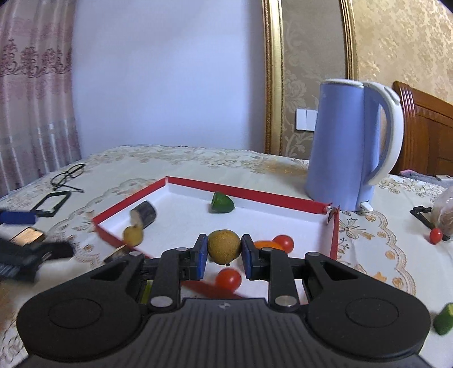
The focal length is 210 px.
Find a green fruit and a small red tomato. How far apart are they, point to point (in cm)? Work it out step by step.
Green fruit: pixel (224, 243), depth ≈ 12.9 cm
Small red tomato: pixel (228, 279), depth ≈ 19.8 cm
Offset across the image ≈ 5.6 cm
Depth offset = 19.8 − 12.9 = 6.9 cm
Distance = √(offset across the image² + depth offset²) = √(5.6² + 6.9²) = 8.9 cm
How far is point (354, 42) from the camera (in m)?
0.618
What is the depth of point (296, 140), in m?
0.869
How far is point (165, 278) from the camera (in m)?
0.070
